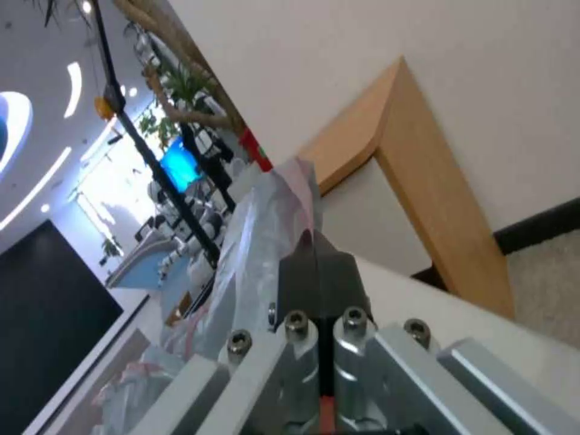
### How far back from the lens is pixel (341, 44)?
67.9 cm

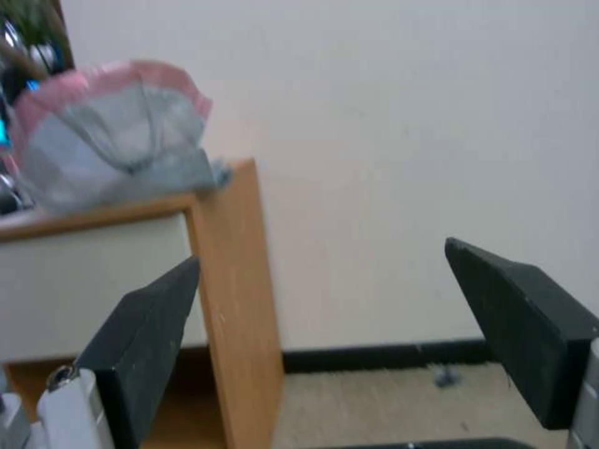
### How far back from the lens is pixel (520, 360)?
8.9 cm

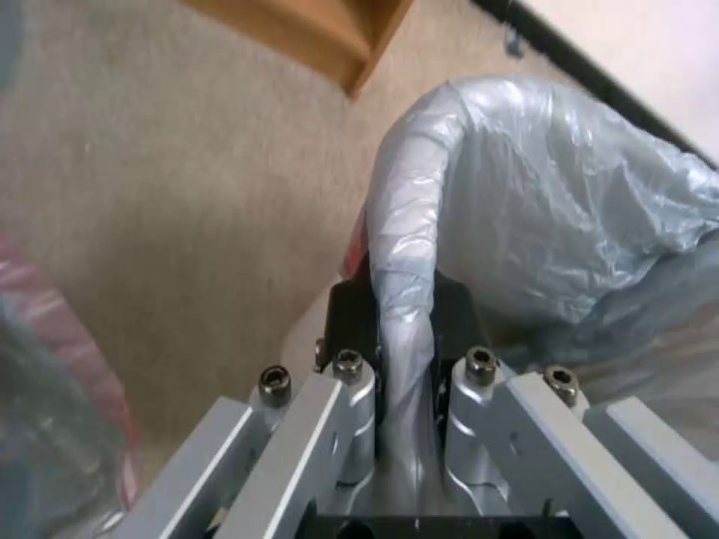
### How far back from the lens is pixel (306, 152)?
46.8 cm

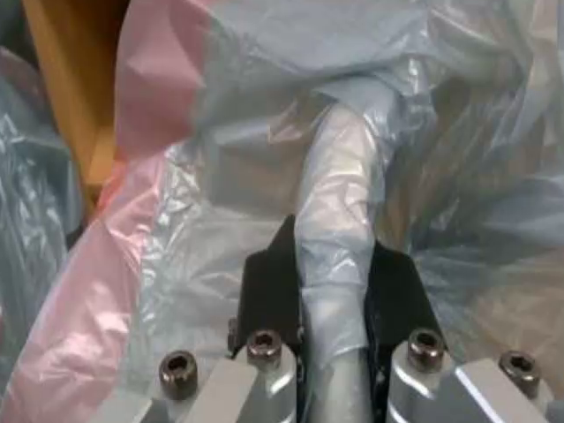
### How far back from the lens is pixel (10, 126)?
40.5 cm

